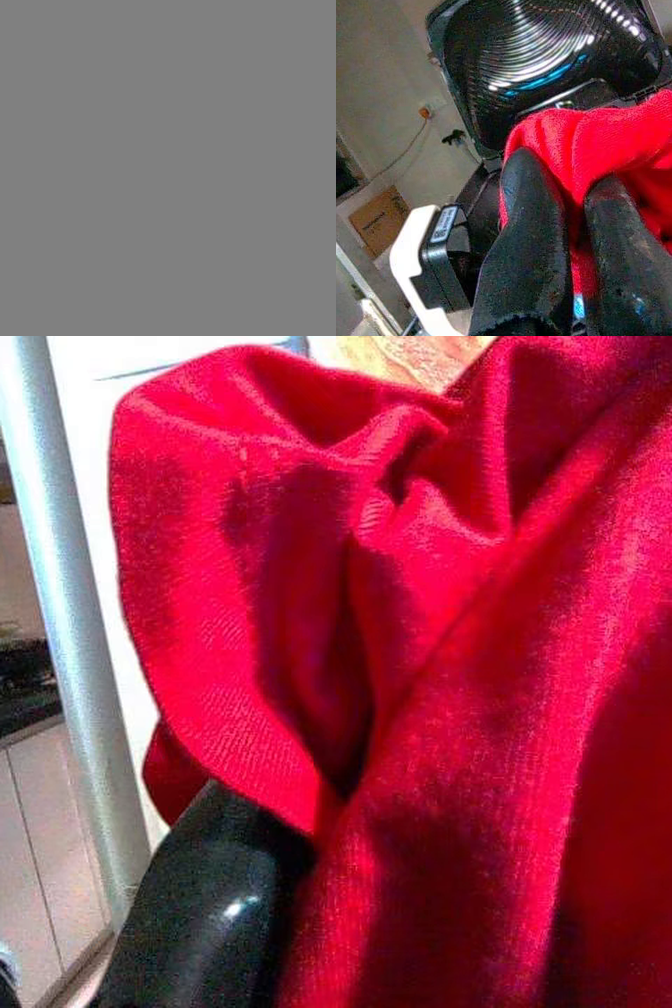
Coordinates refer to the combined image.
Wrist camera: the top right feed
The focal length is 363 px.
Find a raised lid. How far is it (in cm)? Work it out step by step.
Location: (558, 29)
Endpoints: (443, 71), (643, 4)
Size in the image = √((643 - 443)² + (71 - 4)²) = 211 px
Actual size ≈ 45.8 cm
Depth = focal length × actual size / size in the image = 363 × 45.8 / 211 = 78.8 cm
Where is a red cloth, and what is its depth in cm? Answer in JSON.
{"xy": [657, 155], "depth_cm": 9.7}
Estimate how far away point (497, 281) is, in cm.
6.1
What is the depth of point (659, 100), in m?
0.099
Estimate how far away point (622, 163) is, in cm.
8.6
